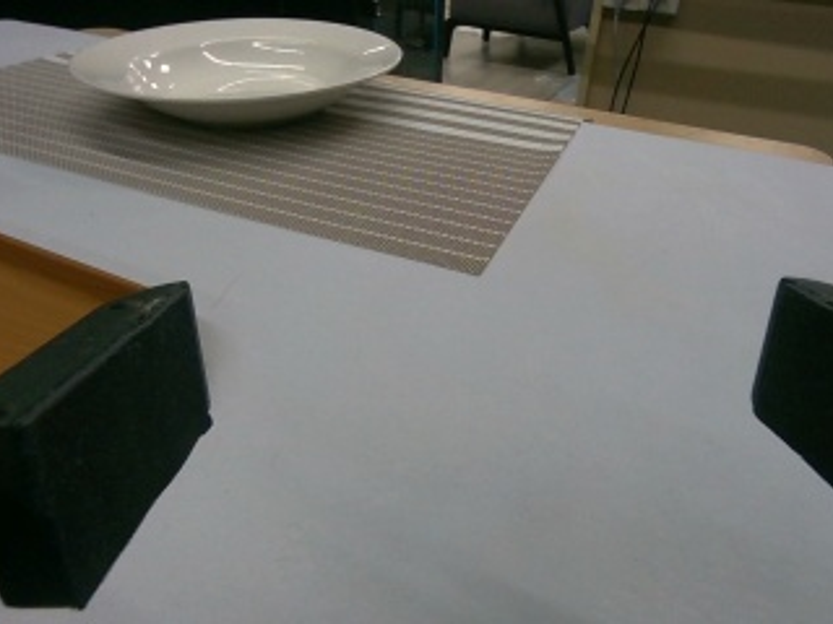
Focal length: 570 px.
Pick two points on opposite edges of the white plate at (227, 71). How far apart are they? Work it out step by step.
Physical size ≈ 19.0 cm
Opposite edges: (71, 71), (386, 71)
Apparent size = 386 − 71 = 315 px
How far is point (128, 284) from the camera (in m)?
0.206
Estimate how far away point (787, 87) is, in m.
1.177
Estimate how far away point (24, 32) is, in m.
0.559
